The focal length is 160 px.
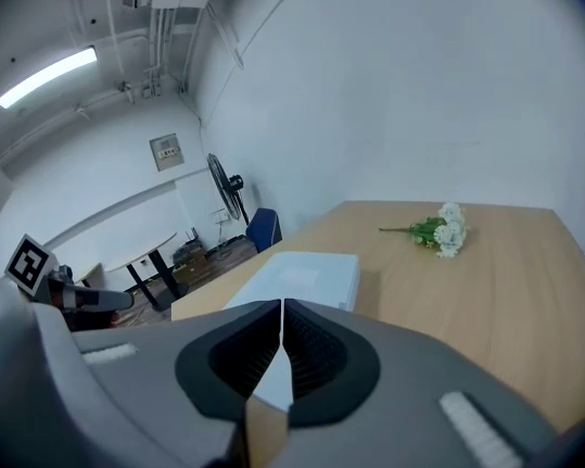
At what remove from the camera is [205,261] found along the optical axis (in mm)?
2622

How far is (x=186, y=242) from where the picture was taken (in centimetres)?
265.5

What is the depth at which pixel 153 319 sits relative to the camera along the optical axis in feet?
5.160

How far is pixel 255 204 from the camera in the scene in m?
1.967

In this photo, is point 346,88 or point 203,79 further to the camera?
point 203,79

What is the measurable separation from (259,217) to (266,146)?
69.6cm

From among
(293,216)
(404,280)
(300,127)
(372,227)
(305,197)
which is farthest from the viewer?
(293,216)

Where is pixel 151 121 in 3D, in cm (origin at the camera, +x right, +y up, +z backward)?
(-247.9, 196.0, -191.3)

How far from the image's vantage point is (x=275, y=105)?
1.049m

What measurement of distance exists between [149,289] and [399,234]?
3.481 metres

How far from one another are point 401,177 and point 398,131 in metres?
0.215

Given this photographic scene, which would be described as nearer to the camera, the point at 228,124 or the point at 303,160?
the point at 303,160

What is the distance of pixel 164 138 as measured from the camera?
2138 mm

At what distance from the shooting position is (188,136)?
2.382 meters

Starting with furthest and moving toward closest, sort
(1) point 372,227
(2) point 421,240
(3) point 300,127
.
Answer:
(3) point 300,127, (1) point 372,227, (2) point 421,240

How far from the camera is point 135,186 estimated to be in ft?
6.601

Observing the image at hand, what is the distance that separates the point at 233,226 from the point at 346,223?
2852mm

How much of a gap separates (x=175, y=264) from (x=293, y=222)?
2225 millimetres

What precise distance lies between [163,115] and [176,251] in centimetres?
250.5

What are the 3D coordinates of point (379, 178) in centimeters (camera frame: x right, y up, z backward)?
(45.9, 28.3, -78.4)

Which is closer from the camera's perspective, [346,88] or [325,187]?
[346,88]

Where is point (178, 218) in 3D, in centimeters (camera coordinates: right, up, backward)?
(-205.5, 24.8, -257.9)

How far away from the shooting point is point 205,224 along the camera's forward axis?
2883mm
